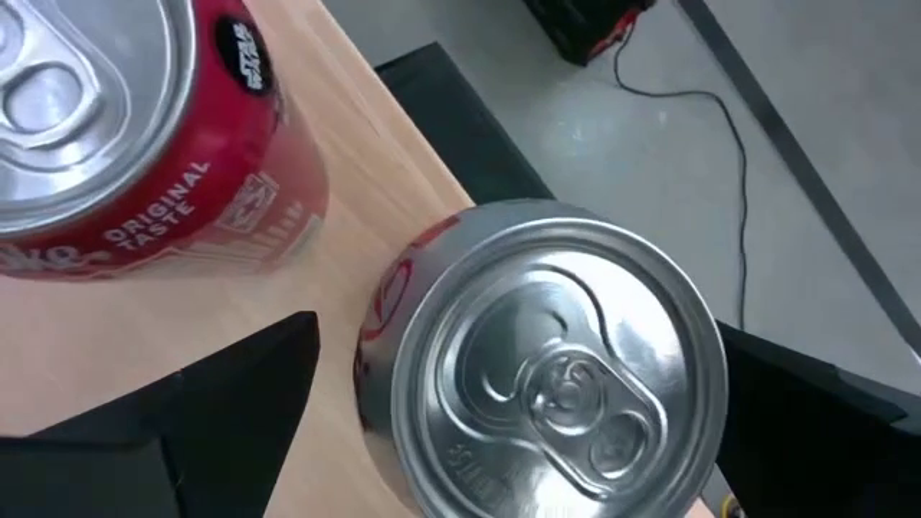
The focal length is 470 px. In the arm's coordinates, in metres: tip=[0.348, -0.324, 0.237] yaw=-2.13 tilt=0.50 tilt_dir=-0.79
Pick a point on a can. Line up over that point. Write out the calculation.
Can: pixel (541, 389)
Going straight down, the gripper lands at: (502, 336)
Error right in the picture ≈ 0.000 m
Error up in the picture ≈ -0.007 m
Picture right, in the arm's axes = (cos(yaw), sin(yaw)) = (cos(-2.13), sin(-2.13)) = (-0.531, -0.848)
Picture up, in the arm's axes = (-sin(yaw), cos(yaw)) = (0.848, -0.531)
Move = error right × picture right + error up × picture up = 0.000 × (-0.531, -0.848) + (-0.007) × (0.848, -0.531) = (-0.006, 0.004) m
Target = tip + move = (0.348, -0.324) + (-0.006, 0.004) = (0.342, -0.320) m
Distance to move = √((-0.006)² + 0.004²) = 0.007 m
Lined up before moving (within 0.02 m)? 0.007 < 0.02, so yes
